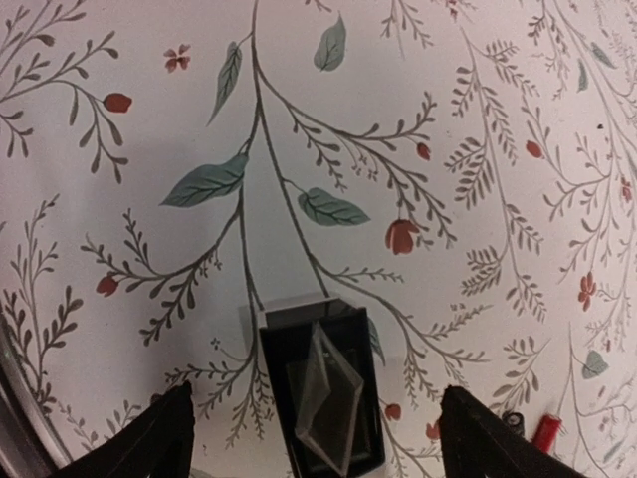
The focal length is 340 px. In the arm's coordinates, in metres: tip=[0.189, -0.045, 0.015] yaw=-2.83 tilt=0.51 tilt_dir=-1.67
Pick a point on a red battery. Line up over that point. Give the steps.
Red battery: pixel (546, 431)
Where the gripper would land: (317, 406)
Offset right in the picture ≈ 0.120 m
Offset up in the picture ≈ -0.048 m
Picture right, in the arm's axes = (cos(yaw), sin(yaw)) = (cos(-2.83), sin(-2.83)) = (-0.952, -0.307)
Picture up, in the arm's axes = (-sin(yaw), cos(yaw)) = (0.307, -0.952)
Move = offset right × picture right + offset up × picture up = 0.120 × (-0.952, -0.307) + (-0.048) × (0.307, -0.952) = (-0.129, 0.009) m
Goal = tip + move = (0.189, -0.045) + (-0.129, 0.009) = (0.060, -0.036) m
Length of the move = √((-0.129)² + 0.009²) = 0.129 m
Already lined up (within 0.02 m)? 0.129 ≥ 0.02, so no
